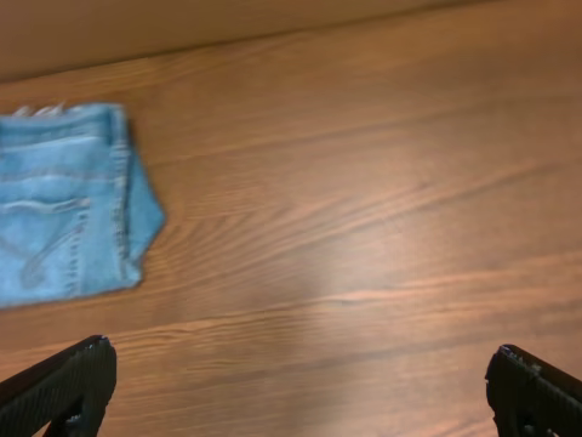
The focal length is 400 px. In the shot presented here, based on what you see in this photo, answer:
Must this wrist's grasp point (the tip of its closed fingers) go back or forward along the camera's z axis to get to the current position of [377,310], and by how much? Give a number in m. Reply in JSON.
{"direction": "forward", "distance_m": 0.379}

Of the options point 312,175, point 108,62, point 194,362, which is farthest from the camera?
point 108,62

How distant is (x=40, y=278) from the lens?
0.472 meters

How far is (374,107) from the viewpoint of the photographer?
533 millimetres

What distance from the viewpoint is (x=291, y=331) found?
1.561 ft

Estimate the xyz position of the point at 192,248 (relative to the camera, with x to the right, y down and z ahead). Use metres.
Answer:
(-0.125, 0.038, 0.506)

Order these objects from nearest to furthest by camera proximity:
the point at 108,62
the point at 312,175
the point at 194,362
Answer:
the point at 194,362
the point at 312,175
the point at 108,62

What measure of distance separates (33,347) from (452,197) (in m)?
0.558

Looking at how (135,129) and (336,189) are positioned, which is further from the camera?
(135,129)

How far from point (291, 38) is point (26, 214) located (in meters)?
0.414

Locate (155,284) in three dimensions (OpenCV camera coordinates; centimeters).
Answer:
(-16.9, 8.3, 49.9)

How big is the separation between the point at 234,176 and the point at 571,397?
0.482m

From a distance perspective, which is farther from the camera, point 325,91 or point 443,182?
point 325,91

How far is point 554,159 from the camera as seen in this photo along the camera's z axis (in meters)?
0.501

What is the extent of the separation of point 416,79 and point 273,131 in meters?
0.211

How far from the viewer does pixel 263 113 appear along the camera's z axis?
542 mm

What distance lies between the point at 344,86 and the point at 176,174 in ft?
0.848

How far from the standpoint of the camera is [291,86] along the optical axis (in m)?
0.548

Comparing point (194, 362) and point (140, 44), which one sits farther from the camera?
point (140, 44)

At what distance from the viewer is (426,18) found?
0.558 meters

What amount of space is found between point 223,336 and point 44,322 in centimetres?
22.7

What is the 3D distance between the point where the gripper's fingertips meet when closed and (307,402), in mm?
405

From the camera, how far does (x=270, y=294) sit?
0.487 m

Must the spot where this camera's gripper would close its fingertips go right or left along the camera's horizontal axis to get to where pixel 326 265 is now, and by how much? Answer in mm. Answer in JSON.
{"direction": "right", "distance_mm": 42}

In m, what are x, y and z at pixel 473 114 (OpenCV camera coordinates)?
(0.246, -0.140, 0.521)

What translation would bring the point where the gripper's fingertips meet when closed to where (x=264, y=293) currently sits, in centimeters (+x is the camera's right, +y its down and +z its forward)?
(-3.4, 5.8, 39.3)

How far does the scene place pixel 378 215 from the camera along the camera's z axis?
500mm
